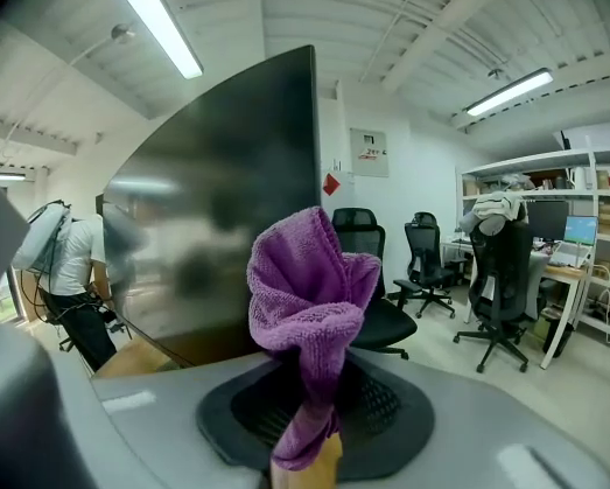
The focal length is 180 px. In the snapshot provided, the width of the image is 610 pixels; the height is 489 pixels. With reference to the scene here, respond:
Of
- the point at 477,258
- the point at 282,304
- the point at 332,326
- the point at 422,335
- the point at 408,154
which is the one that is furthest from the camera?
the point at 408,154

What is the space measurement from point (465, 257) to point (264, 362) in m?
3.010

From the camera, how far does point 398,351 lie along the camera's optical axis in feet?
3.252

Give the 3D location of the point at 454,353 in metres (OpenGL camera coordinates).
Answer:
(1.114, -0.798, -0.897)

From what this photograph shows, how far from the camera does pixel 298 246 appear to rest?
0.322 ft

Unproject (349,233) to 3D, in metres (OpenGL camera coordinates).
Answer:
(0.298, 0.074, -1.166)

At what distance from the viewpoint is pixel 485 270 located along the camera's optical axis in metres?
0.817

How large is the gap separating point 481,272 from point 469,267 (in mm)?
1570

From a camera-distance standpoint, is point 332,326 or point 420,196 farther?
point 420,196

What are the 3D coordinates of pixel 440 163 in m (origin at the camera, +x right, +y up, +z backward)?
(1.872, 1.203, -2.002)

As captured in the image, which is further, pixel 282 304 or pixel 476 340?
pixel 476 340

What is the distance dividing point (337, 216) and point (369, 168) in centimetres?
101.6

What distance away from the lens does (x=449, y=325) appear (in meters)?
1.230

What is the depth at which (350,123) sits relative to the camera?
5.672 feet

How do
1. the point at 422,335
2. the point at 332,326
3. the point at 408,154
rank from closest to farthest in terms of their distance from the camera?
the point at 332,326, the point at 422,335, the point at 408,154

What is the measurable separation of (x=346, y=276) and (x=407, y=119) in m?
2.611

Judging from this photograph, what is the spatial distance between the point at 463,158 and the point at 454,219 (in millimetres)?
1059

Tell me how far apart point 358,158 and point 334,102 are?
89.4 cm

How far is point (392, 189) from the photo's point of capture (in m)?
1.830

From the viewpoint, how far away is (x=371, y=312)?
101.3 centimetres

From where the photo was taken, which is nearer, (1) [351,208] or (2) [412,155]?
(1) [351,208]

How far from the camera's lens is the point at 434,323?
1311 millimetres

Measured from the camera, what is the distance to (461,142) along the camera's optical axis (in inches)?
79.26
